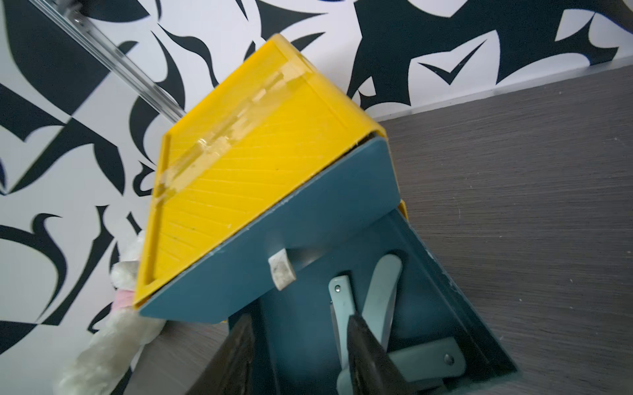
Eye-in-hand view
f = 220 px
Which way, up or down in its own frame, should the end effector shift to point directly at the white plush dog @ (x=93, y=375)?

down

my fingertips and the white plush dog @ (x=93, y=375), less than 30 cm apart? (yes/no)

no

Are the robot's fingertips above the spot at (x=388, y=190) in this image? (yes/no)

no

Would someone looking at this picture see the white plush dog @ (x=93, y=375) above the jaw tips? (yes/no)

no

